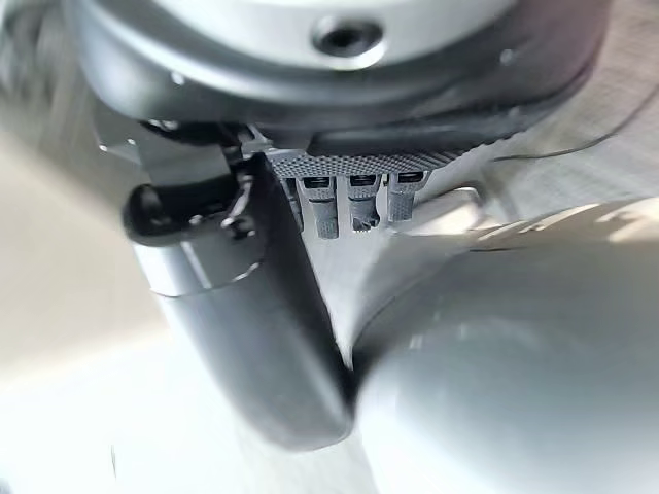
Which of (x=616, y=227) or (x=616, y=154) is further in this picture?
(x=616, y=154)

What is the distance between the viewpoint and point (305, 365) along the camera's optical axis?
8.4cm

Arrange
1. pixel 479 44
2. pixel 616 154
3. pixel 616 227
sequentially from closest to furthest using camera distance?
pixel 479 44, pixel 616 227, pixel 616 154

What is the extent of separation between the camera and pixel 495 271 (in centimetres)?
9.1

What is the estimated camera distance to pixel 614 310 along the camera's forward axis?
0.219 feet

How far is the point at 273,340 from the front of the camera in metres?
0.076

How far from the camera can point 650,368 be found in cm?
4.9

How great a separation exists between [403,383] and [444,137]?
6.6cm

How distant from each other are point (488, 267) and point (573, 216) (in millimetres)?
39

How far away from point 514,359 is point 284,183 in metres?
0.097

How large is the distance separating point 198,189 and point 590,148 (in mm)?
701

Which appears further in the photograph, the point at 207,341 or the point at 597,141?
the point at 597,141

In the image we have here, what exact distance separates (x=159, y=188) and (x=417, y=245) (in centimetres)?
8.7

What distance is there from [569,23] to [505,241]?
6.4cm

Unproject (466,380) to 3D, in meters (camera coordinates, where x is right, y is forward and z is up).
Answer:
(0.032, 0.073, -0.028)

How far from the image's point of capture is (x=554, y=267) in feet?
0.269

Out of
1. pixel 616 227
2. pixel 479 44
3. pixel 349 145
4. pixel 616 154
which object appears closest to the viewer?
pixel 479 44

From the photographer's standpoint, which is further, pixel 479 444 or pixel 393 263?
pixel 393 263

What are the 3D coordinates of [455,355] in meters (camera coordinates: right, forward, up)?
(0.032, 0.079, -0.025)

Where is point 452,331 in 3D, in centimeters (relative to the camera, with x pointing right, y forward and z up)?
(3.4, 8.5, -2.0)

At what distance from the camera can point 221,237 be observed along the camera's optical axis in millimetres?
60

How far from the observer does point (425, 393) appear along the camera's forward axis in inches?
3.19

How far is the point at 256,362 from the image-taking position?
7.9 centimetres
